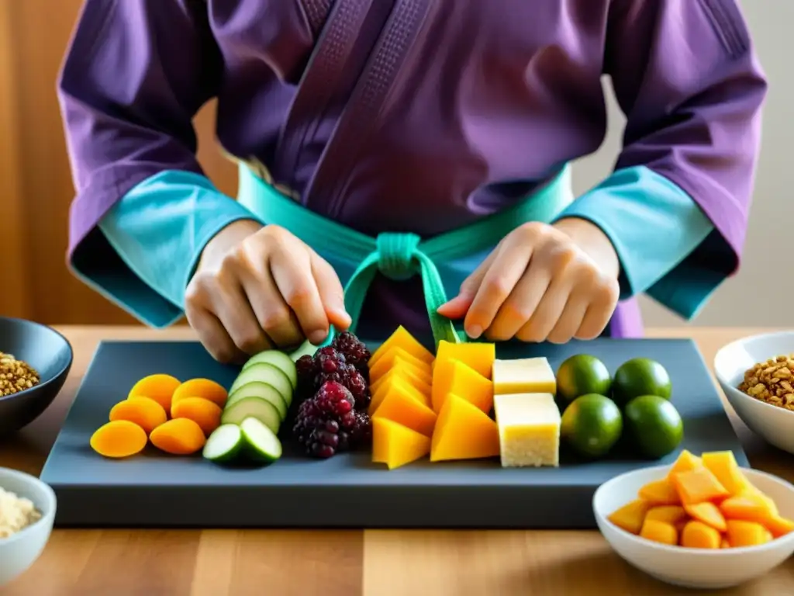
How much is the width of the white cheese cube near (528,429)? [cm]
3.5
Tell me the width of the green lime near (592,425) in the real world. [cm]
3.4
Is the breadth of the blackberry near (330,422) smaller than 5 centimeters?
Yes.
